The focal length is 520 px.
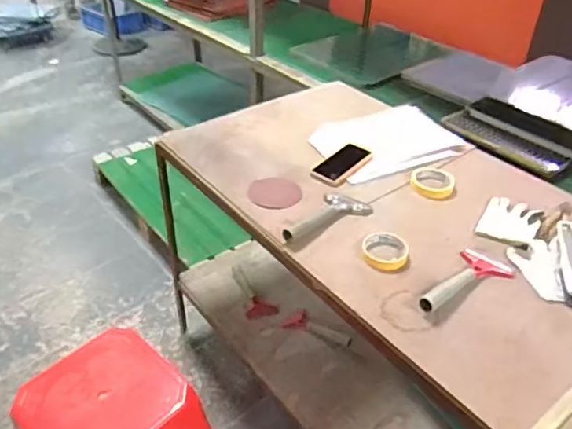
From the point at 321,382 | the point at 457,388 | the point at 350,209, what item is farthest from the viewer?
the point at 321,382

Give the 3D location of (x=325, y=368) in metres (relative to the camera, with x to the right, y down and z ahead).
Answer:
(0.111, 0.432, 1.443)

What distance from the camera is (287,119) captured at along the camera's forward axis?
1470 millimetres

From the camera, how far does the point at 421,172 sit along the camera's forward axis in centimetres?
124.3

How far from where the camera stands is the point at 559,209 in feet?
3.730

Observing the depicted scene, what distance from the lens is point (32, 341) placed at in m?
1.781

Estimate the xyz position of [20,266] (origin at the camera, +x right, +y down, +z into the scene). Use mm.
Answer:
(-1130, 222, 2165)

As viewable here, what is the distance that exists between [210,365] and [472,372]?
1103mm

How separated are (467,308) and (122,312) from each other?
4.629ft

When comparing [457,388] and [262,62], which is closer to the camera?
[457,388]

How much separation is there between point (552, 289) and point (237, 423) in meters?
1.045

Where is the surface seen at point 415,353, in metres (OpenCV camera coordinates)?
(0.206, 0.222, 0.824)

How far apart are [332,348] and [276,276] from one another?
1.038 ft

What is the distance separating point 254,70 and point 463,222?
127.0 cm

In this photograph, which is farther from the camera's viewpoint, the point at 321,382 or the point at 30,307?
the point at 30,307

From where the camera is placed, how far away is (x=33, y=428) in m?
1.032

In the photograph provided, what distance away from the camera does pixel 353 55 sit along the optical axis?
2359 millimetres

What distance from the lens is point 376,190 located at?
3.922 feet

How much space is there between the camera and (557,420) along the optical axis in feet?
2.400

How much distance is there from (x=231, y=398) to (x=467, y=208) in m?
0.977

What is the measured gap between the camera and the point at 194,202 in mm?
2249

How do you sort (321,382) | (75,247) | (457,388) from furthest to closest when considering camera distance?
(75,247) → (321,382) → (457,388)

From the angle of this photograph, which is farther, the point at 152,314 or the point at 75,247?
the point at 75,247
